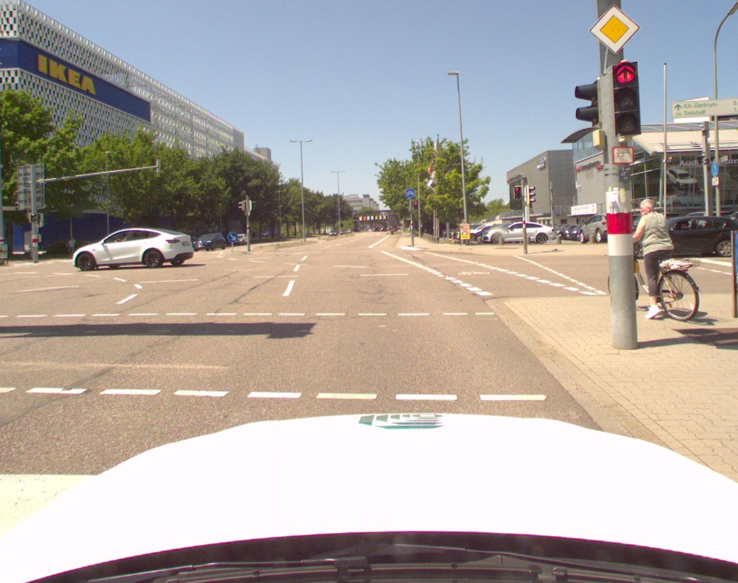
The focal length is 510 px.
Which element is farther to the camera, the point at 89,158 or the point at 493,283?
the point at 89,158

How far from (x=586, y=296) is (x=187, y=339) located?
708 centimetres

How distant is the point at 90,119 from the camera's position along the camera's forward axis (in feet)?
238

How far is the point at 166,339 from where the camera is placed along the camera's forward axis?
7071 mm

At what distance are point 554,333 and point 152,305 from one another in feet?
24.4

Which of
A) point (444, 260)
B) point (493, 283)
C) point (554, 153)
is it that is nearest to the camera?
point (493, 283)

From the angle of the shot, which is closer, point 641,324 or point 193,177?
point 641,324

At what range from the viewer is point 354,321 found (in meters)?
7.97

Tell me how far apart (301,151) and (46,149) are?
2165 centimetres

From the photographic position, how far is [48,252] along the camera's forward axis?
52.6m

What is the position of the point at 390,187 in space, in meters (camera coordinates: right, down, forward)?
(2.90, -13.23, 64.93)

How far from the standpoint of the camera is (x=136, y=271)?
19.9 meters

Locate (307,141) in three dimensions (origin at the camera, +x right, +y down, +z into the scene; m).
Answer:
(-5.96, -14.83, 50.24)

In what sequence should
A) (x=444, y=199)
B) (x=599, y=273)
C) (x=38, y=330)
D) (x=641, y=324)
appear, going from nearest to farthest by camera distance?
(x=641, y=324) → (x=38, y=330) → (x=599, y=273) → (x=444, y=199)

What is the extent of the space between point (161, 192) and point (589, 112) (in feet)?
181

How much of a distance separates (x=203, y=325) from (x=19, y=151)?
4757cm

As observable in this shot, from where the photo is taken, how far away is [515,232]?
3169 cm

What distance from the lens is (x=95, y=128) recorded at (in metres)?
73.7

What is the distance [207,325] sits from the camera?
26.5 feet

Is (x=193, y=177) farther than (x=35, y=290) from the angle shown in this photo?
Yes

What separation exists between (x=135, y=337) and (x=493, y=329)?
492 cm

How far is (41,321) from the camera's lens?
8.82 meters

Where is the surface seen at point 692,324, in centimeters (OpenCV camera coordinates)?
(444, 45, 695)
